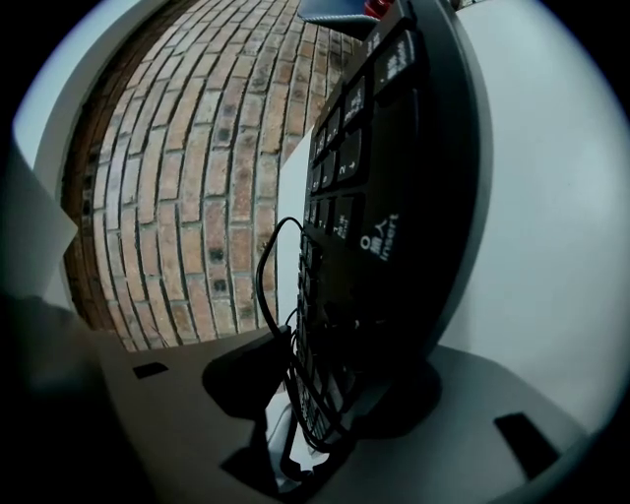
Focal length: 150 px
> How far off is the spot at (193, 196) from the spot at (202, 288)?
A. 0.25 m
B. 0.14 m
A. 0.25 m
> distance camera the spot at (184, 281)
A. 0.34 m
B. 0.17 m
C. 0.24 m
A. 0.34 m
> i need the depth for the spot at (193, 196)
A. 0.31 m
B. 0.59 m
A. 0.31 m
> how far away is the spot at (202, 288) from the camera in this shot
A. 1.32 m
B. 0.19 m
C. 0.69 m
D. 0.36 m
D. 0.36 m
